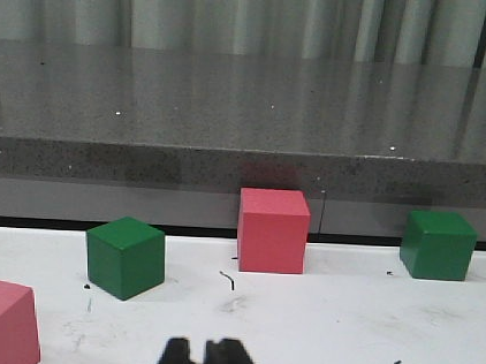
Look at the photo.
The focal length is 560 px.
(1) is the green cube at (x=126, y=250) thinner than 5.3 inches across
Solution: yes
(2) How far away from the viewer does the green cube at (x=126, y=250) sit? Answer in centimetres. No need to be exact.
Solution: 45
